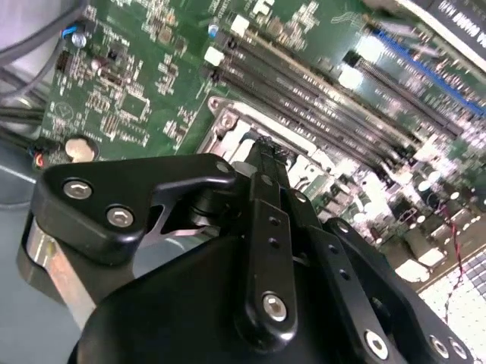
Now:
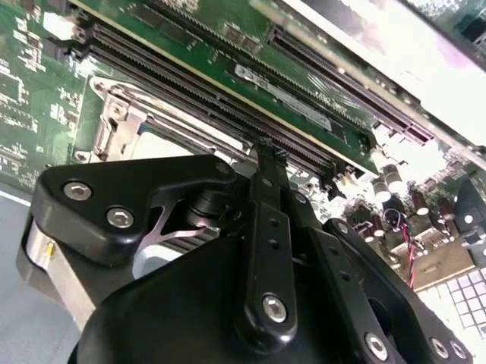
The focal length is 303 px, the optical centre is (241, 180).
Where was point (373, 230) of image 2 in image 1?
[417, 216]
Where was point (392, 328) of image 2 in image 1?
on the gripper
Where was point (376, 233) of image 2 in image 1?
[418, 220]
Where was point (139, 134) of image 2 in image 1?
[240, 143]
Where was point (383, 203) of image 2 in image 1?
[424, 192]
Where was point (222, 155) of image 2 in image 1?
[302, 158]
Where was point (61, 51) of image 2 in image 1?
[210, 74]
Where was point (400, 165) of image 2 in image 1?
[435, 160]
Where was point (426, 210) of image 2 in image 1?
[457, 194]
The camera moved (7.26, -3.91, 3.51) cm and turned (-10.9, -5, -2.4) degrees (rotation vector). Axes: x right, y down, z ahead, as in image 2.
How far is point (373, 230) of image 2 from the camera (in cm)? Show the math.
Match in image 1: (417, 216)
Lens distortion: small
Without the rotation = (417, 216) rotated by (10.9, 5, 2.4) degrees = (452, 167)
Parallax in x = 452 − 373 = 79 px
Pixels from centre = 452 − 241 = 211 px
Depth = (focal length × move right − pixels from centre × move ahead) ÷ parallax = (303 × 7.26 − 211 × 3.51) ÷ 79 = (2199.78 − 740.61) ÷ 79 = 1459.17 ÷ 79 = 18.5 cm
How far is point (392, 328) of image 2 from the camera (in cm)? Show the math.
Match in image 1: it moves with the camera, so can't triangulate
Depth by eye ≈ 8.6 cm
